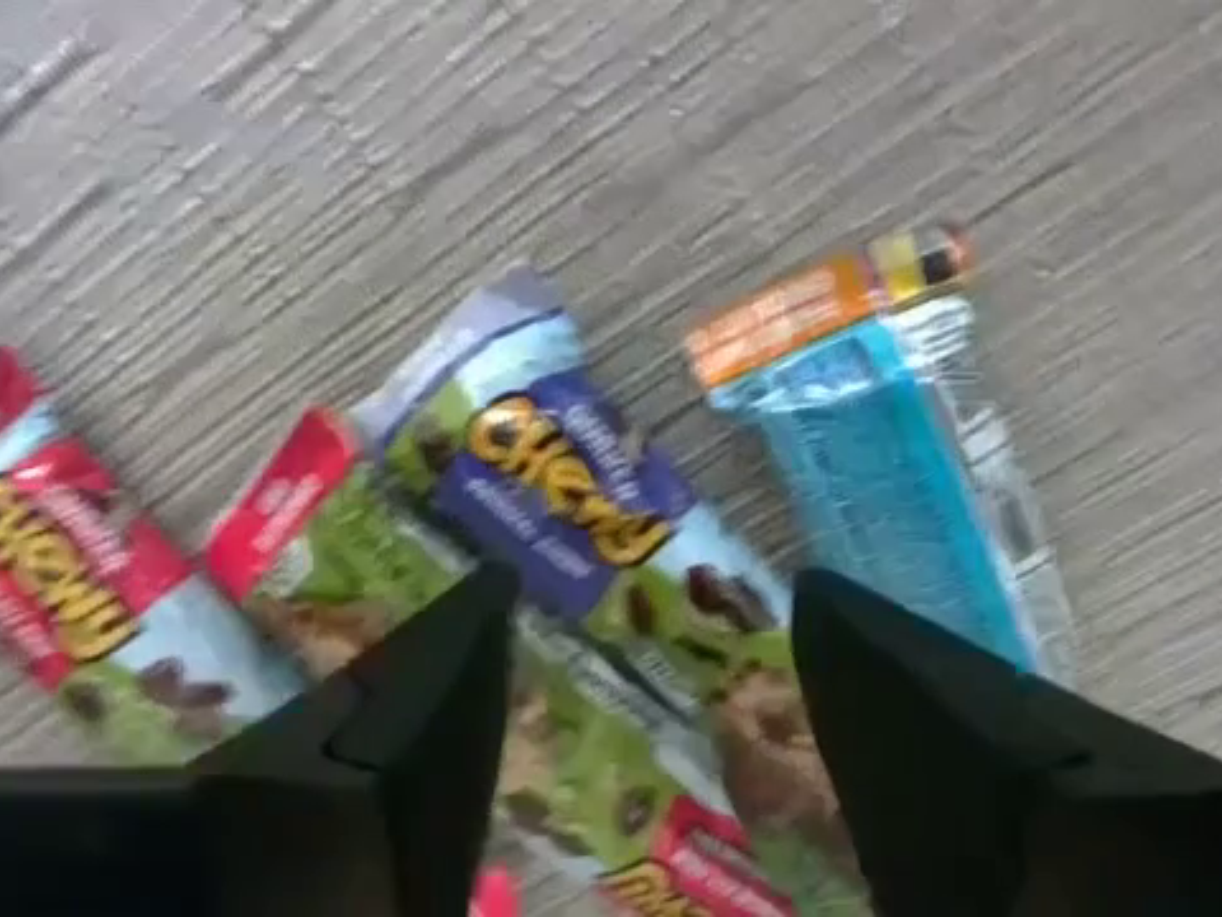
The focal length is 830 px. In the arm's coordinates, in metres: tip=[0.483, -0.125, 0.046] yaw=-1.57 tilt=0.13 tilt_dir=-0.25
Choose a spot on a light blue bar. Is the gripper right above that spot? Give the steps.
Light blue bar: pixel (892, 485)
Going straight down, the gripper lands at: (656, 563)
Gap right in the image ≈ 0.035 m
Gap up in the image ≈ 0.013 m
Image right, in the arm's axes = (cos(yaw), sin(yaw)) = (cos(-1.57), sin(-1.57)) = (0.001, -1.000)
Image up, in the arm's axes = (-sin(yaw), cos(yaw)) = (1.000, 0.001)
Move = gap right × image right + gap up × image up = 0.035 × (0.001, -1.000) + 0.013 × (1.000, 0.001) = (0.013, -0.035) m
Target = tip + move = (0.483, -0.125) + (0.013, -0.035) = (0.496, -0.160) m
Length of the move = √(0.013² + (-0.035)²) = 0.037 m
Lined up (within 0.02 m)? 0.037 ≥ 0.02, so no
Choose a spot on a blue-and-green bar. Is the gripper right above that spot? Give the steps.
Blue-and-green bar: pixel (589, 497)
Going straight down, the gripper lands at: (656, 563)
Gap right in the image ≈ -0.011 m
Gap up in the image ≈ 0.010 m
Image right, in the arm's axes = (cos(yaw), sin(yaw)) = (cos(-1.57), sin(-1.57)) = (0.001, -1.000)
Image up, in the arm's axes = (-sin(yaw), cos(yaw)) = (1.000, 0.001)
Move = gap right × image right + gap up × image up = -0.011 × (0.001, -1.000) + 0.010 × (1.000, 0.001) = (0.010, 0.011) m
Target = tip + move = (0.483, -0.125) + (0.010, 0.011) = (0.493, -0.114) m
Length of the move = √(0.010² + 0.011²) = 0.015 m
Lined up (within 0.02 m)? 0.015 < 0.02, so yes
